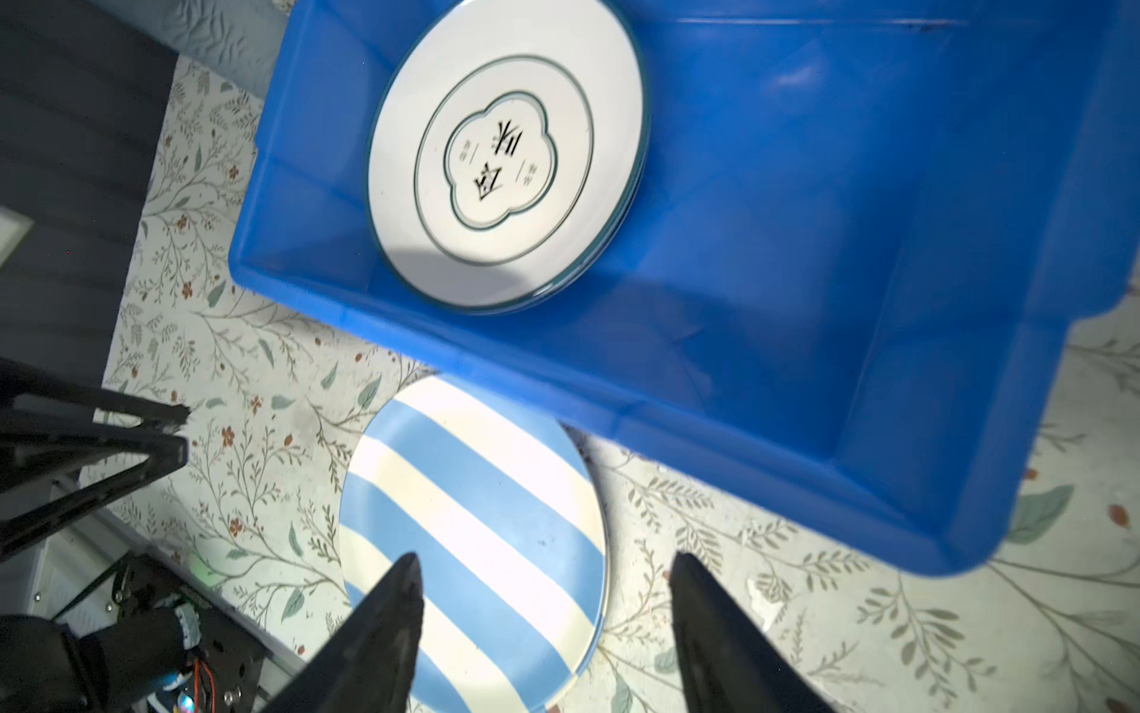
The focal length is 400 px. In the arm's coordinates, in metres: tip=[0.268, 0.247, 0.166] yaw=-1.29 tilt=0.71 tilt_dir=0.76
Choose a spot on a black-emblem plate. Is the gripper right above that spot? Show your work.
Black-emblem plate: pixel (505, 155)
Spot straight below the gripper: (643, 476)
Offset right in the image ~ -0.075 m
Offset up in the image ~ 0.190 m
Image right, in the arm's axes = (cos(yaw), sin(yaw)) = (cos(-1.29), sin(-1.29)) = (0.277, -0.961)
Image up, in the arm's axes = (-sin(yaw), cos(yaw)) = (0.961, 0.277)
Move = offset right * image right + offset up * image up = -0.075 * (0.277, -0.961) + 0.190 * (0.961, 0.277) = (0.162, 0.125) m
New position = tip + move = (0.268, 0.247) + (0.162, 0.125) = (0.430, 0.372) m
Distance to move = sqrt(0.162**2 + 0.125**2) = 0.205 m
Lined up (within 0.02 m)? 0.205 >= 0.02, so no
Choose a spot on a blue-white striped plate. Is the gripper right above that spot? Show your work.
Blue-white striped plate: pixel (475, 513)
Spot straight below the gripper: (643, 476)
Offset right in the image ~ -0.111 m
Offset up in the image ~ -0.026 m
Image right, in the arm's axes = (cos(yaw), sin(yaw)) = (cos(-1.29), sin(-1.29)) = (0.277, -0.961)
Image up, in the arm's axes = (-sin(yaw), cos(yaw)) = (0.961, 0.277)
Move = offset right * image right + offset up * image up = -0.111 * (0.277, -0.961) + (-0.026) * (0.961, 0.277) = (-0.056, 0.099) m
New position = tip + move = (0.268, 0.247) + (-0.056, 0.099) = (0.212, 0.346) m
Distance to move = sqrt((-0.056)**2 + 0.099**2) = 0.114 m
Lined up (within 0.02 m)? 0.114 >= 0.02, so no
